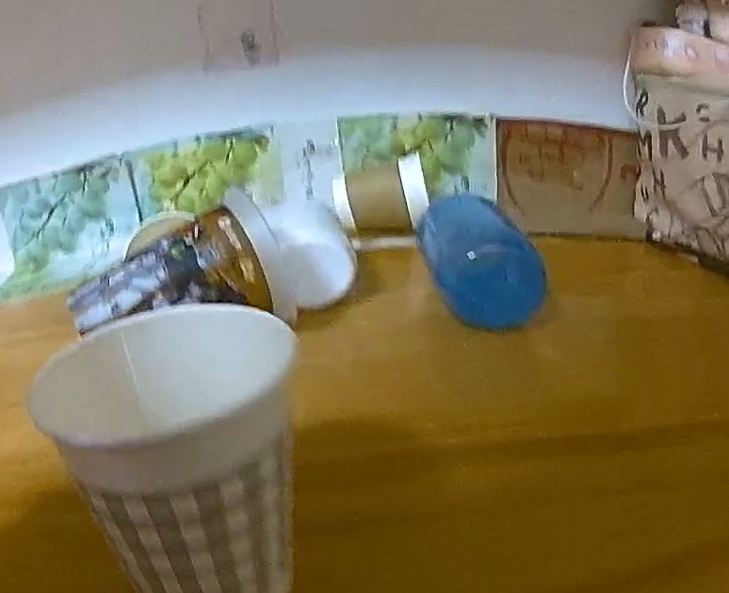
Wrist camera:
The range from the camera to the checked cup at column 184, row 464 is 11.6 centimetres.
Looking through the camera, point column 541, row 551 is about 17.9 centimetres away.
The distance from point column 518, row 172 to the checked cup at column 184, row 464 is 53.3 centimetres.
